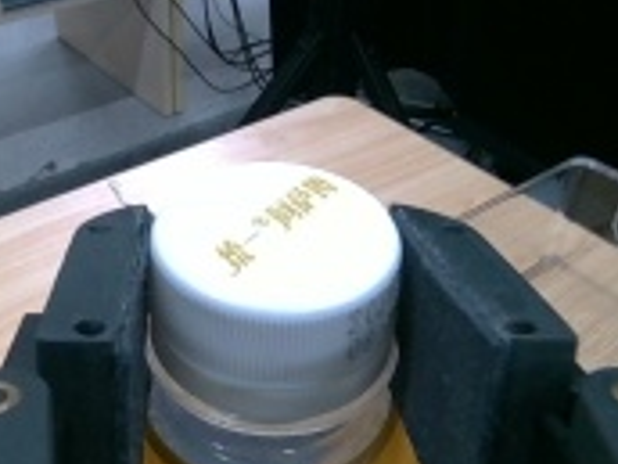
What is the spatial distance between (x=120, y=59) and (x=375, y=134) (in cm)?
140.8

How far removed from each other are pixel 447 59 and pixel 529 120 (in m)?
0.228

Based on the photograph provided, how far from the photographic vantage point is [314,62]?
161.6 cm

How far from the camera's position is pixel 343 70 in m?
1.635

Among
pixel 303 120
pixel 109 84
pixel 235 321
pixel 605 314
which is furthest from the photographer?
pixel 109 84

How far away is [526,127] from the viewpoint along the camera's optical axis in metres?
1.628

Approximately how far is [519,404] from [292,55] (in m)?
1.580

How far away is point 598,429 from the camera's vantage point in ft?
0.219

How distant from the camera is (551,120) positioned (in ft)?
5.181

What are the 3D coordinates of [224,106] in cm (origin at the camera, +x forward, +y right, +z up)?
(190.1, -21.1, 30.8)

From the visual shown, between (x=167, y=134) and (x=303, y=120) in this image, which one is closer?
(x=303, y=120)

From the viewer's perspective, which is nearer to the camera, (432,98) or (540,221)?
(540,221)

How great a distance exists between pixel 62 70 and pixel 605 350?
1804 millimetres

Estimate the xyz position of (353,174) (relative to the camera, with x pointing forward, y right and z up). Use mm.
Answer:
(615, 32, 45)

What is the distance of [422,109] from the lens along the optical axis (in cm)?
180.3

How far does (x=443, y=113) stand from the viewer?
70.22 inches

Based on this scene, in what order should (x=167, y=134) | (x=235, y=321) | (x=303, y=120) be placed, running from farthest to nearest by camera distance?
(x=167, y=134) > (x=303, y=120) > (x=235, y=321)

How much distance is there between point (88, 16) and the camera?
1965 mm

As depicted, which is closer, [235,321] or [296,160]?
[235,321]

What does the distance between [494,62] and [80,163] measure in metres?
0.885

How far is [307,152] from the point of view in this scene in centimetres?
63.7

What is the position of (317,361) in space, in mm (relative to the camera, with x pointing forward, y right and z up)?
(85, 1, -14)

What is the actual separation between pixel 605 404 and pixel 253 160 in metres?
0.561
